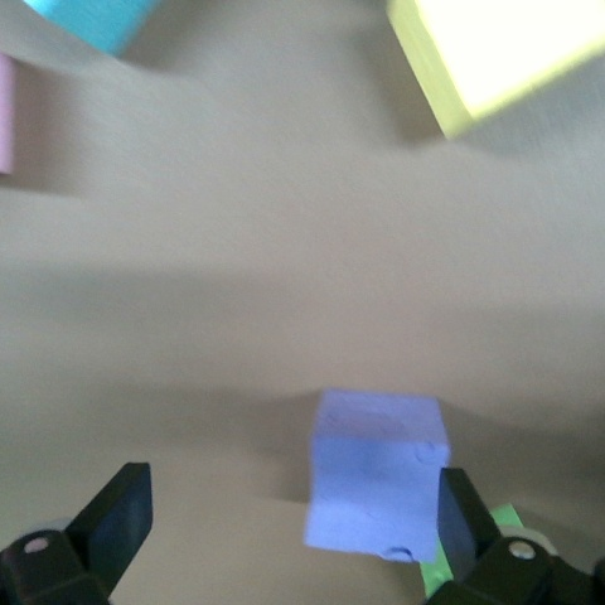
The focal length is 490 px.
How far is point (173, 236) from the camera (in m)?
0.262
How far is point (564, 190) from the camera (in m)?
0.240
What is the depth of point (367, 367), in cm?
26.7
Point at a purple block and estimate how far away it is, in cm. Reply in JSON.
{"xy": [376, 472], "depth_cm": 21.1}
